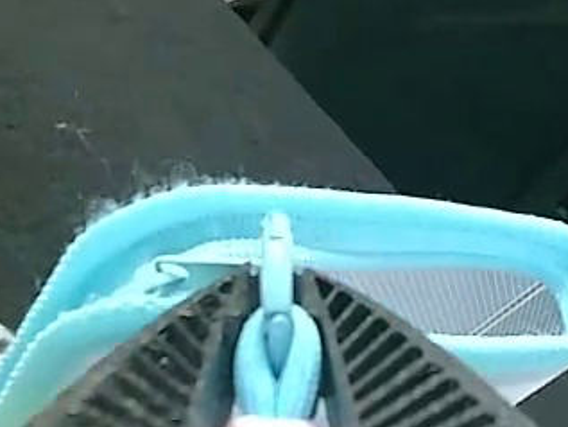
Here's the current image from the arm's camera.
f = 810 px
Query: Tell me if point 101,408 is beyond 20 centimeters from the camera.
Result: no
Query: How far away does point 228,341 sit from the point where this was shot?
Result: approximately 11.6 centimeters
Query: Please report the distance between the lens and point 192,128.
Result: approximately 47.3 centimeters
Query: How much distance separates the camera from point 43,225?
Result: approximately 38.8 centimeters
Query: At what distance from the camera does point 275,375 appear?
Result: approximately 11.7 centimeters
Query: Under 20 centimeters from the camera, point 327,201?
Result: yes
